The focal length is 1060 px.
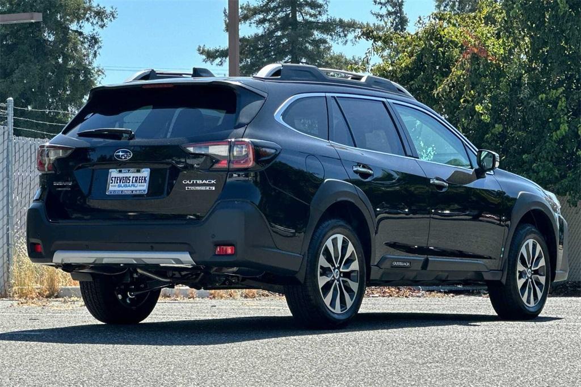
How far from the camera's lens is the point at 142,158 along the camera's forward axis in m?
7.41

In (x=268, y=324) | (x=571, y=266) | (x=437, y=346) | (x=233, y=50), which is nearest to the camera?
(x=437, y=346)

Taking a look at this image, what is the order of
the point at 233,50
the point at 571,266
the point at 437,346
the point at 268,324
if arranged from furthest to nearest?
the point at 571,266, the point at 233,50, the point at 268,324, the point at 437,346

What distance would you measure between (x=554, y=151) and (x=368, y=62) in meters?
8.50

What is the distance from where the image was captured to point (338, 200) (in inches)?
307

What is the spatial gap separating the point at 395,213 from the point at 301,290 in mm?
1238

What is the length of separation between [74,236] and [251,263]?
1336mm

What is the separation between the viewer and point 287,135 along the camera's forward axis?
761cm

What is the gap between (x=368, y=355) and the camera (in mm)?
6453

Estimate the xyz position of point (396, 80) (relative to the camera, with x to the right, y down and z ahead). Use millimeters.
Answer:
(2525, -2687, 25156)

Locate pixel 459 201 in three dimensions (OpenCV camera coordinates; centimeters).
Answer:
(146, 7, 912)

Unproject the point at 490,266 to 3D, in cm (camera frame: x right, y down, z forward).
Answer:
(177, 65, 938)

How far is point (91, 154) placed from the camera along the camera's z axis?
7.62 m

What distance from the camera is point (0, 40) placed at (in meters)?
56.7

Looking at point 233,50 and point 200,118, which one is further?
point 233,50

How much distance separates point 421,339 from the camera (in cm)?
729

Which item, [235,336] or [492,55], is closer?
[235,336]

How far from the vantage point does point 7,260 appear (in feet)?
42.0

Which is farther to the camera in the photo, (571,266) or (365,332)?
(571,266)

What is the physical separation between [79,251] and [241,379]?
2415 mm

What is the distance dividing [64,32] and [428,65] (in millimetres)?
38115

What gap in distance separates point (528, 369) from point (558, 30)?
15.9 meters

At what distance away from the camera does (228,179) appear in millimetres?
7152
